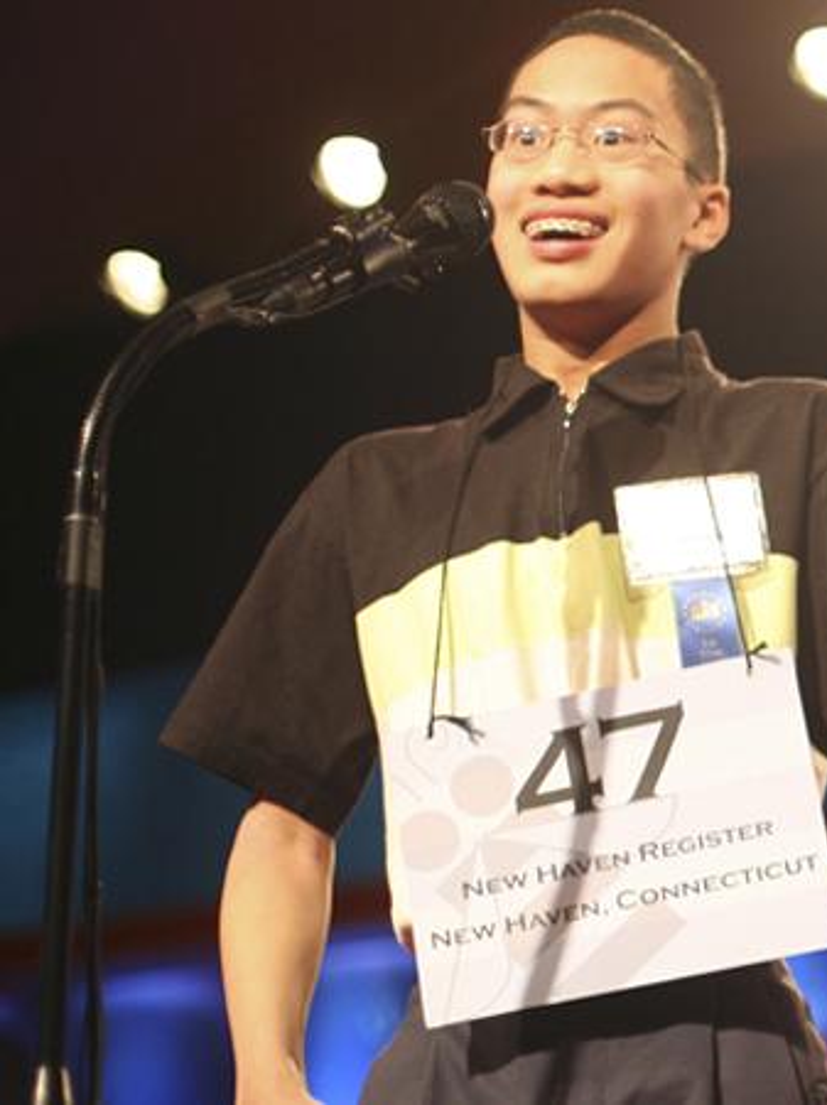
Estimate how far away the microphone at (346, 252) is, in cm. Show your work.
Opposite edges: (235, 311), (491, 212)
True size across the line of sight: about 18.7 cm
Apparent size = sqrt((491 - 235)^2 + (311 - 212)^2) = 274 px
Focal length: about 4200 px
Depth = focal length * true size / apparent size = 4200 * 18.7 / 274 = 286.6 cm
